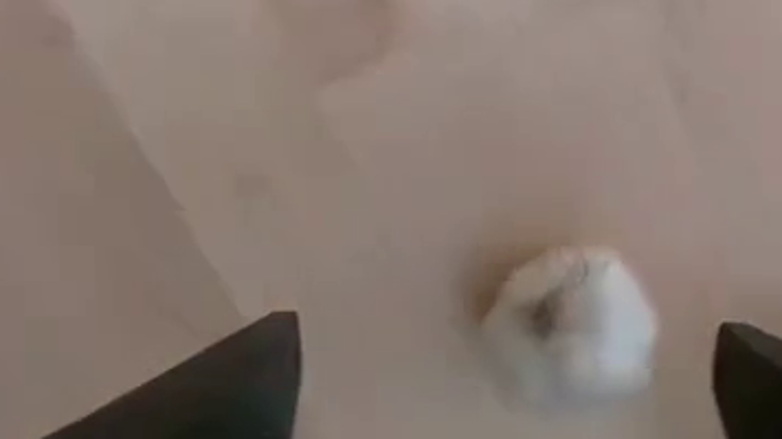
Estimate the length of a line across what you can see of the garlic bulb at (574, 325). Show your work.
True size ≈ 5.2 cm
Opposite edges: (484, 336), (654, 317)
Size in the image = sqrt((654 - 484)^2 + (336 - 317)^2) = 171 px
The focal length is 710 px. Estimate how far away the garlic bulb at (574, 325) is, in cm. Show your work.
Depth = focal length * true size / size in the image = 710 * 5.2 / 171 = 21.6 cm
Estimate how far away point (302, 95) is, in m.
0.198
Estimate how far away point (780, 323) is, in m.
0.254
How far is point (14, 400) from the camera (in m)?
0.212
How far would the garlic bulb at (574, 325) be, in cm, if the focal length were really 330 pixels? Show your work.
Depth = focal length * true size / size in the image = 330 * 5.2 / 171 = 10.0 cm
